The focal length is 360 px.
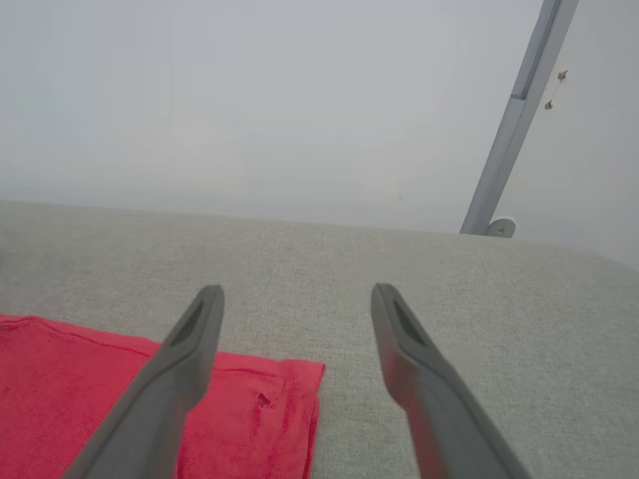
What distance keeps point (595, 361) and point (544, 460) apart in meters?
0.102

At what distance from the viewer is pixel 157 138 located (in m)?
0.494

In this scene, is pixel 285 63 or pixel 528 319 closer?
pixel 528 319

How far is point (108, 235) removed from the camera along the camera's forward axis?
1.118ft

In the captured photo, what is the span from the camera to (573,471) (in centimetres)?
20.6

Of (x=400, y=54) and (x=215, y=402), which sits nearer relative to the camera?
(x=215, y=402)

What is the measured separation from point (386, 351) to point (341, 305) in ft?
0.652

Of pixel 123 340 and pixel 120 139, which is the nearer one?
pixel 123 340

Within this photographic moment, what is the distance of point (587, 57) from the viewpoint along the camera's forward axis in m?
0.483

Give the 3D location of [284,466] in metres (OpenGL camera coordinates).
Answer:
(-0.018, -0.118, -0.187)

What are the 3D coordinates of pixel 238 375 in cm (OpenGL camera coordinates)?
(-5.1, -8.5, -22.4)

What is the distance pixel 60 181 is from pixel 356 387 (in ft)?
1.795

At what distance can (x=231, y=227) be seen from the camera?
14.40 inches

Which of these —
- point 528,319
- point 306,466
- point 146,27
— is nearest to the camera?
point 306,466

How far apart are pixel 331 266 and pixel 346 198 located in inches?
9.72

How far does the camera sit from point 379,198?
55.5 centimetres

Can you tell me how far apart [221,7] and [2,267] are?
0.355m

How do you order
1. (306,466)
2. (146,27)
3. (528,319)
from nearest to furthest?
(306,466) → (528,319) → (146,27)

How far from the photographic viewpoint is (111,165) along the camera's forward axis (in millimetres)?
514

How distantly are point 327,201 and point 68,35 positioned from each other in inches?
15.81

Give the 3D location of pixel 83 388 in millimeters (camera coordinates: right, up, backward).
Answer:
(-142, -91, -208)

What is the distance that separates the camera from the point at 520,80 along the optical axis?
0.500 m

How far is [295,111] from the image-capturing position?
0.480m
